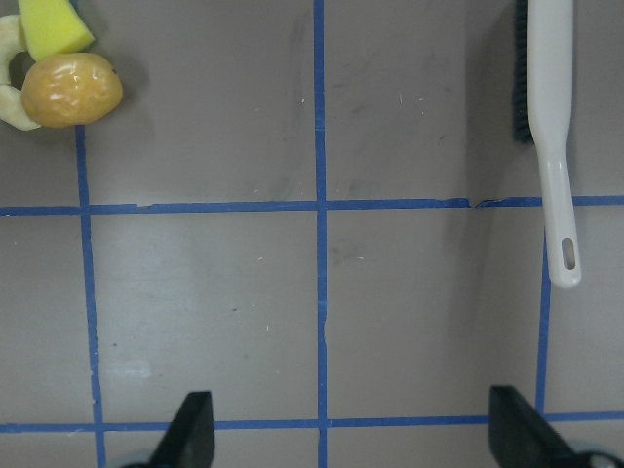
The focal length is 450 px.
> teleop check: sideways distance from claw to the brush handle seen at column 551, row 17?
right by 198 millimetres
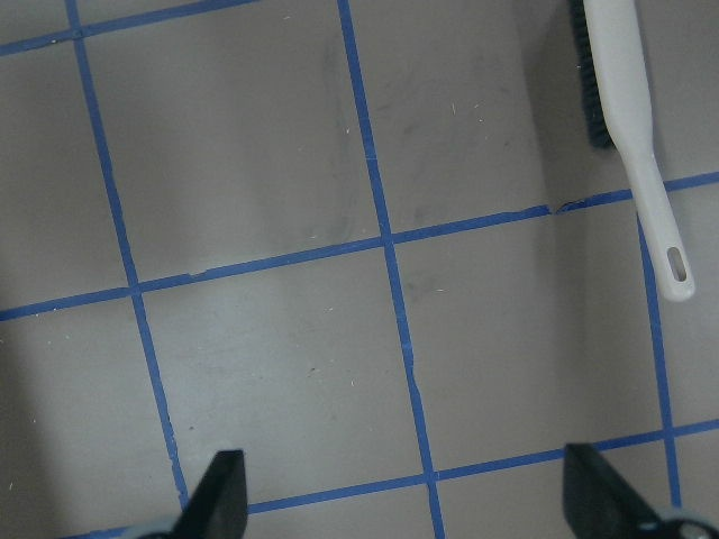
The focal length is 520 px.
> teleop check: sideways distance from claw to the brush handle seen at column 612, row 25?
right by 187 millimetres
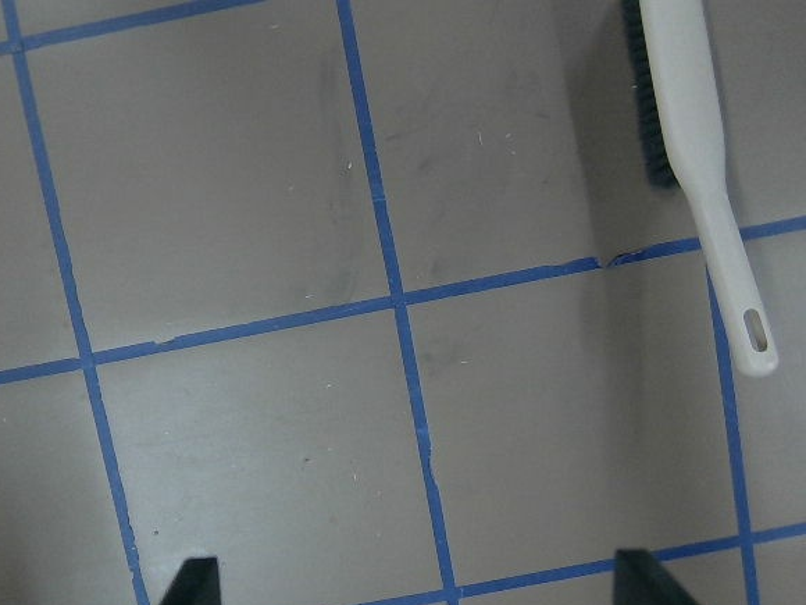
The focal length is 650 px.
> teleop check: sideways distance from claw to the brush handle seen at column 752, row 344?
right by 231 millimetres
